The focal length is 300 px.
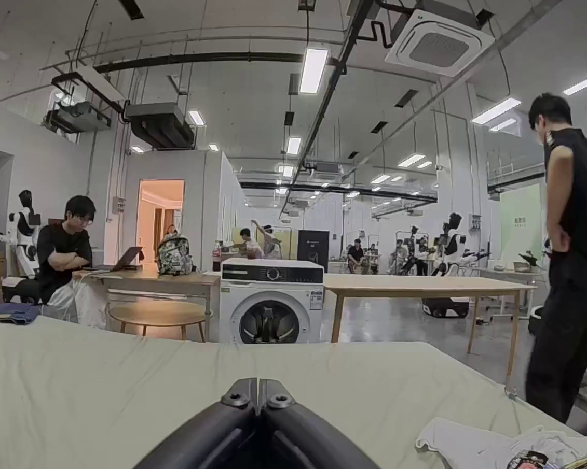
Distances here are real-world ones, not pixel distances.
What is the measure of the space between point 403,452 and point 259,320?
1.28 metres

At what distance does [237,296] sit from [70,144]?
611.4 centimetres

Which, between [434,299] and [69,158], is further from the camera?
[69,158]

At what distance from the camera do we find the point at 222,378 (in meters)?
0.76

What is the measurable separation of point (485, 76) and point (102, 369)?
8.39 m

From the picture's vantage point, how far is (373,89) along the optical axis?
724.9cm

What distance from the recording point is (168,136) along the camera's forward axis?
224.97 inches

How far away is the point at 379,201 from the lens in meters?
8.35

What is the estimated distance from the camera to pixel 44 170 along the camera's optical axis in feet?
13.90

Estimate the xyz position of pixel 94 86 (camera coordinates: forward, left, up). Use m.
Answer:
(3.595, 3.057, 2.438)

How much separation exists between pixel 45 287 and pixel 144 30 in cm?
573.1

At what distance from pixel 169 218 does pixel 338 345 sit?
643.6 centimetres

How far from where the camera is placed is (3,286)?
2.49 m

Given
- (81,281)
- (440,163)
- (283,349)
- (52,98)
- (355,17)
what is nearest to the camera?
(283,349)

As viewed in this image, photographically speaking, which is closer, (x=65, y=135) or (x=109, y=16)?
(x=109, y=16)

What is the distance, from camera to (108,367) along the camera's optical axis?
2.294ft

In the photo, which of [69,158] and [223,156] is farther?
[223,156]

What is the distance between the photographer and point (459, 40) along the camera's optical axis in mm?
2529

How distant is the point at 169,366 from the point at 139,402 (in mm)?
238

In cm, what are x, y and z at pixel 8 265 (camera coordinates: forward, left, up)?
(332.6, 473.6, -43.7)

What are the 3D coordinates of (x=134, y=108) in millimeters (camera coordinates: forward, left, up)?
(4847, 2999, 2528)

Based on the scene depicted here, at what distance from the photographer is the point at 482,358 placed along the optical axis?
7.704 ft

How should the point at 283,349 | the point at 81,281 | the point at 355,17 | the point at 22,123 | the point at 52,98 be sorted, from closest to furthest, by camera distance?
the point at 283,349 < the point at 81,281 < the point at 355,17 < the point at 22,123 < the point at 52,98
